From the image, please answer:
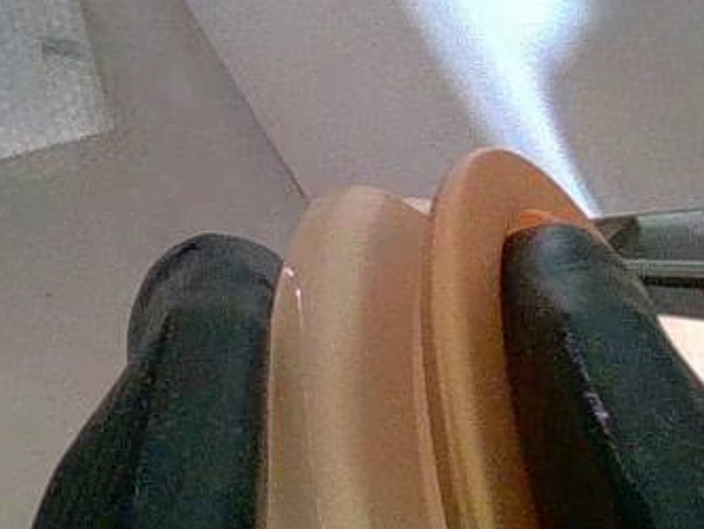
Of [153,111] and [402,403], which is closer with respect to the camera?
[402,403]

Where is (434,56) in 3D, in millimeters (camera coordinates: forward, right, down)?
(337, 33, -83)

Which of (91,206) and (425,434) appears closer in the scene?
(425,434)

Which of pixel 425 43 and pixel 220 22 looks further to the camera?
pixel 220 22

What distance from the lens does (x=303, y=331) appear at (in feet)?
0.262

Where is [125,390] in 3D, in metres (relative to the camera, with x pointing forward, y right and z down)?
(0.070, -0.019, 0.010)

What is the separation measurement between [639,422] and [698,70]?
166mm

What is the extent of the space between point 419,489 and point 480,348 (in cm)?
1.5

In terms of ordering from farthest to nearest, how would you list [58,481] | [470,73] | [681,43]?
[470,73] → [681,43] → [58,481]

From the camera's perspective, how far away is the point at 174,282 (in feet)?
0.288

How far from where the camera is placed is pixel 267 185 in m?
0.658

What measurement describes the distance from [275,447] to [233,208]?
0.588 metres

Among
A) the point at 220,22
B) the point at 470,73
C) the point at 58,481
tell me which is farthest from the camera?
the point at 220,22

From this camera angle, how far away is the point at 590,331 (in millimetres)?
73

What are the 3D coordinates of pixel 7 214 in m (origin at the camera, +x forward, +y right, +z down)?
(0.616, -0.253, -0.036)

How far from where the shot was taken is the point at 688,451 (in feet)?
0.204

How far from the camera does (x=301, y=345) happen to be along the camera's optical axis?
0.079m

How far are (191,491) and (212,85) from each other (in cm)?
60.9

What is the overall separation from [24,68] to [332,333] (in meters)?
0.598

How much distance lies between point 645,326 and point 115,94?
1.975ft

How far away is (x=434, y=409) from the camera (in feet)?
0.245

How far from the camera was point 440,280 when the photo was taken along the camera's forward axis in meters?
0.083

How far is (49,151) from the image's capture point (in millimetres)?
619
